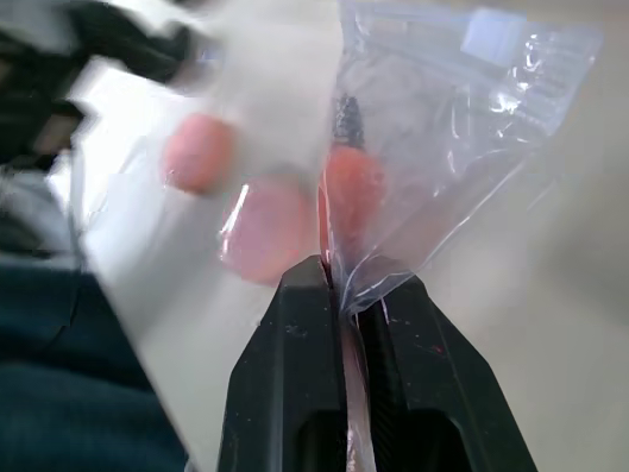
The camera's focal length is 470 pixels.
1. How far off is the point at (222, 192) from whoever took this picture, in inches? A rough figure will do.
12 in.
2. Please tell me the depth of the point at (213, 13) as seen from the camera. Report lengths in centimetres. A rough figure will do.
41 cm.
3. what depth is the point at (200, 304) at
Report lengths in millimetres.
288 mm.
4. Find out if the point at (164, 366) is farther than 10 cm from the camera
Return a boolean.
True
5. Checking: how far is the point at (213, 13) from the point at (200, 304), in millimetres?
269 mm.
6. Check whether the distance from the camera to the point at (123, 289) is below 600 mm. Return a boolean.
True
